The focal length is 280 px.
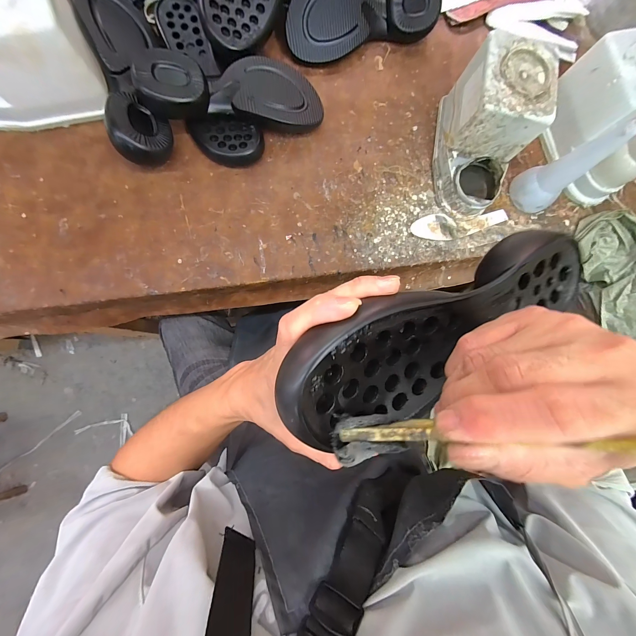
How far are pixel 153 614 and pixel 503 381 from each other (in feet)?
0.757

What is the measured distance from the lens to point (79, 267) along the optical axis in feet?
1.240

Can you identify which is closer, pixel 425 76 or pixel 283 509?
pixel 283 509

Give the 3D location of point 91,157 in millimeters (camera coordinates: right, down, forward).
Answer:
(-318, -226, 388)

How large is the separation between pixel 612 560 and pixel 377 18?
2.259ft

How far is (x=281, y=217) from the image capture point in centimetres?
41.6

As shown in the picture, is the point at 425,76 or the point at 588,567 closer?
the point at 588,567

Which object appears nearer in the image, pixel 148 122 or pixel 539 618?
pixel 539 618

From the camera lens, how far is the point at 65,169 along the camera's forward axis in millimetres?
387

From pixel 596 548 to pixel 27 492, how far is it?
4.849 feet

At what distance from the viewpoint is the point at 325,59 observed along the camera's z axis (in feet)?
1.408

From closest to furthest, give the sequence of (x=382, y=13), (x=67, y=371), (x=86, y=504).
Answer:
(x=86, y=504) < (x=382, y=13) < (x=67, y=371)

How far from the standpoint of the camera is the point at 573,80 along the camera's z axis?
16.33 inches

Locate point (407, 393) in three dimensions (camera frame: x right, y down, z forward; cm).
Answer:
(6.0, 5.1, 18.7)

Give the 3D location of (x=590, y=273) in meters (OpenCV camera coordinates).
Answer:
(0.486, -0.079, 0.493)

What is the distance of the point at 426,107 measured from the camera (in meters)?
0.457

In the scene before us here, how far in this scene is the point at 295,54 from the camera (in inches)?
16.70

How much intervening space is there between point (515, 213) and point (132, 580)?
24.92 inches

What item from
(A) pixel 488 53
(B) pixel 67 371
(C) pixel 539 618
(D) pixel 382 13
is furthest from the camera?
(B) pixel 67 371

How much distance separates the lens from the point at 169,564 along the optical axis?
180 millimetres

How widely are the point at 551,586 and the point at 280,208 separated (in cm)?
46.5

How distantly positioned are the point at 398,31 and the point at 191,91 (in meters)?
0.346

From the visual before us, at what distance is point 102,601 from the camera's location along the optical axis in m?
0.174
